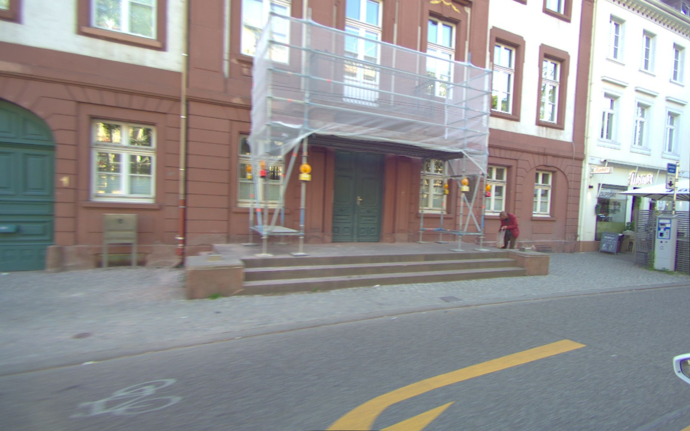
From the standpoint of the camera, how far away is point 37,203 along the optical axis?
7.10 metres

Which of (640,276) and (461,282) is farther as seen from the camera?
(640,276)

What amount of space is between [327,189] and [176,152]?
3.59 m

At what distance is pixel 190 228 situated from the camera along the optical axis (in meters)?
7.86

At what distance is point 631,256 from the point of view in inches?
478

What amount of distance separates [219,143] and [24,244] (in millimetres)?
4216

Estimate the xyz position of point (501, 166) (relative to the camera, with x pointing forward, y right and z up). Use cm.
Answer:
(1264, 550, 178)

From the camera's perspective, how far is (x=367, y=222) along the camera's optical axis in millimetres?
10016

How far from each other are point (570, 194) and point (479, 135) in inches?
289

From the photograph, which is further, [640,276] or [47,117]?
[640,276]

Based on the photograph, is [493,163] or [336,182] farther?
[493,163]

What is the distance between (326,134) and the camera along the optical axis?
7.59 meters

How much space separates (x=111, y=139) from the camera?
793cm

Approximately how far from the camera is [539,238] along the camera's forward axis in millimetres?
13308

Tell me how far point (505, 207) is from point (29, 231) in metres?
13.2

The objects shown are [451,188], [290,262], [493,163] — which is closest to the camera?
[290,262]

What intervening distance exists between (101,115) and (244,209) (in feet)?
11.2

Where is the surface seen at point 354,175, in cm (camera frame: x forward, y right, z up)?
(968, 20, 112)

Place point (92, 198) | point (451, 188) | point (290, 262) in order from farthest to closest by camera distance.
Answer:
point (451, 188), point (92, 198), point (290, 262)

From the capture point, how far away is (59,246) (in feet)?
23.0

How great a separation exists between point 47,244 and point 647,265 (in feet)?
52.0

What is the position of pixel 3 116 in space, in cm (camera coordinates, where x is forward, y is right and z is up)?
(676, -658, 186)

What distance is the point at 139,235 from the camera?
7692 millimetres
